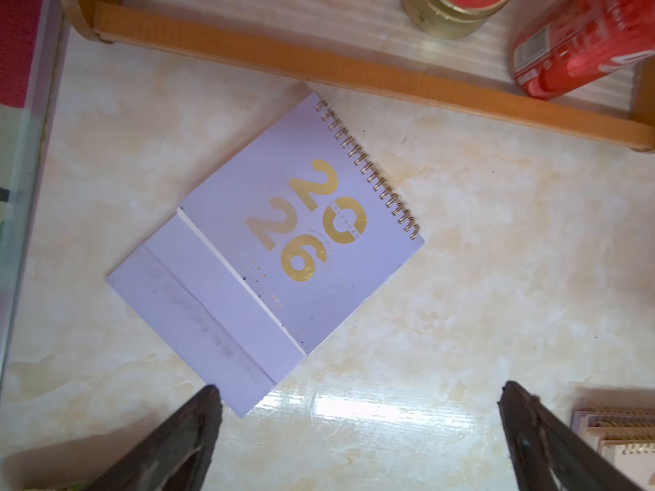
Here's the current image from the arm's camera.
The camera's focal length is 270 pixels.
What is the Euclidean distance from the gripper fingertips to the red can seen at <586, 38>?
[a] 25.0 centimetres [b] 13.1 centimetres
[a] 25.0 centimetres
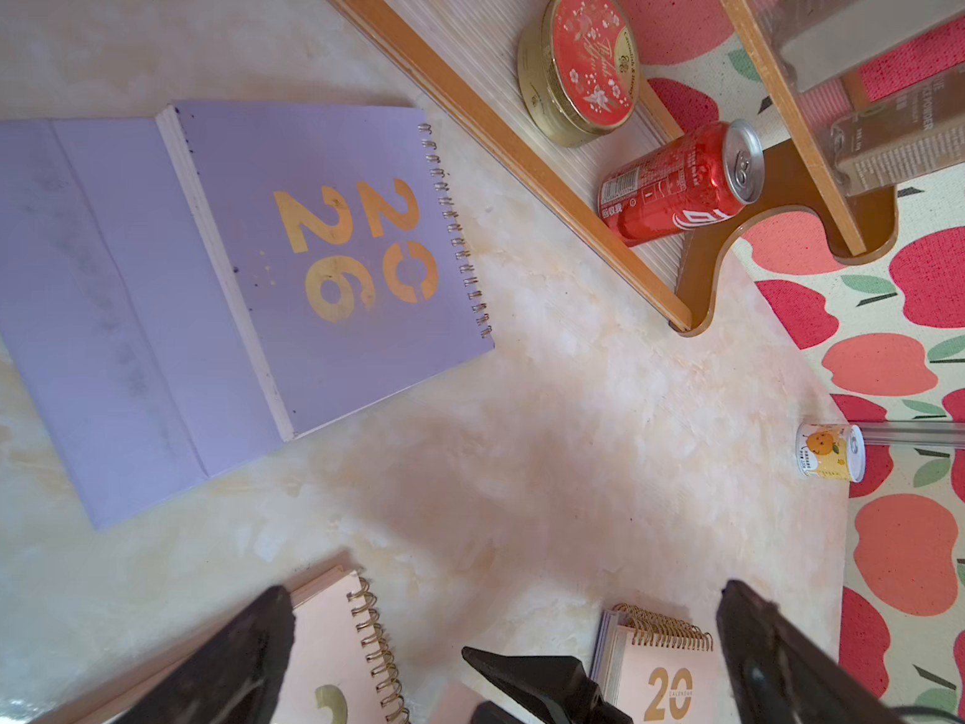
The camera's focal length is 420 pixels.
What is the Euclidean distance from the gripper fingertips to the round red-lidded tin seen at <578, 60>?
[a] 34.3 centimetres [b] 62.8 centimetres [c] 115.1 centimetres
[a] 34.3 centimetres
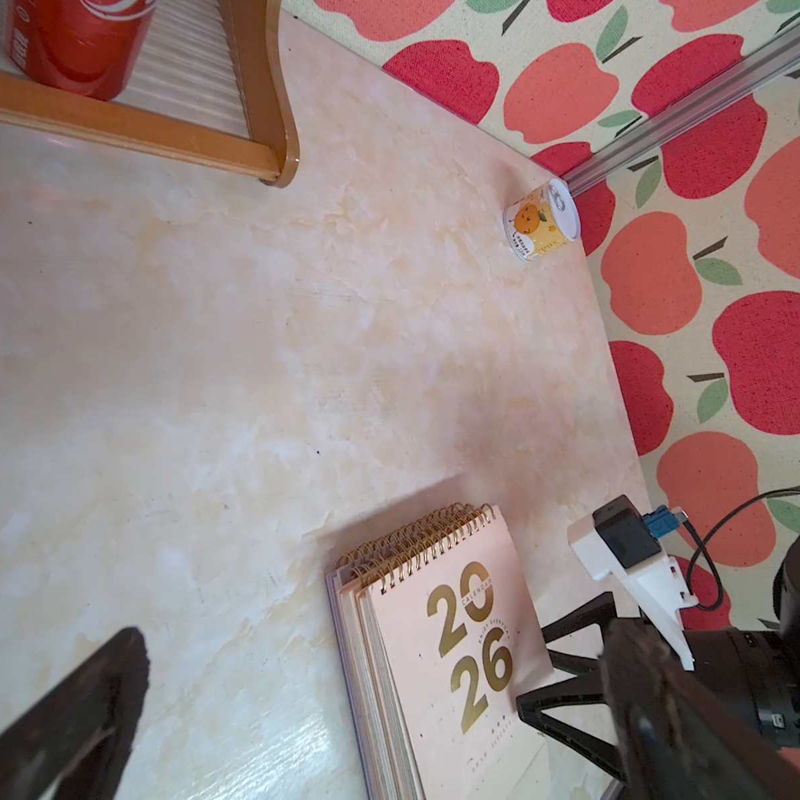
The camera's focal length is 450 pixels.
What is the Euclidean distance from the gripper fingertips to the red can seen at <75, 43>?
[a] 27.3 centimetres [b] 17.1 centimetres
[a] 27.3 centimetres
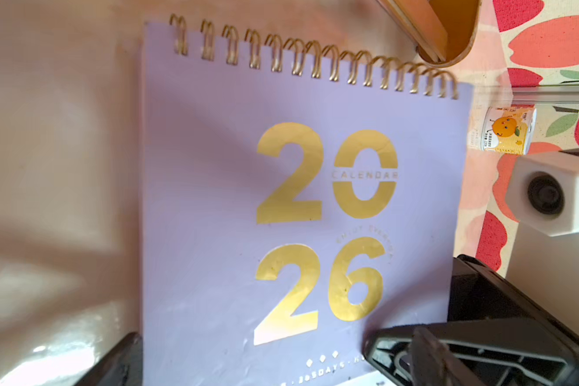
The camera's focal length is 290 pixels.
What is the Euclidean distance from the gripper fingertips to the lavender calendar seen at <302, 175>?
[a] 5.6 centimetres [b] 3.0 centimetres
[a] 5.6 centimetres
